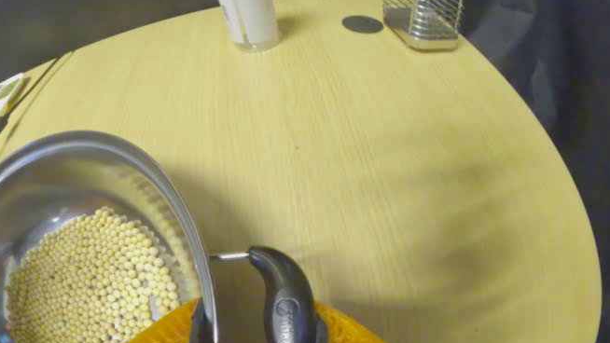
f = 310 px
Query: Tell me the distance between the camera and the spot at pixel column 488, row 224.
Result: 20.2 centimeters.
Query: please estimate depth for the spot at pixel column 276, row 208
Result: 21.9 centimeters.
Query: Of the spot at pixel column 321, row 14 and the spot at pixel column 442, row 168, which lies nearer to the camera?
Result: The spot at pixel column 442, row 168.
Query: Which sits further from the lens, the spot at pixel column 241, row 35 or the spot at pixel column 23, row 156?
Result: The spot at pixel column 241, row 35.
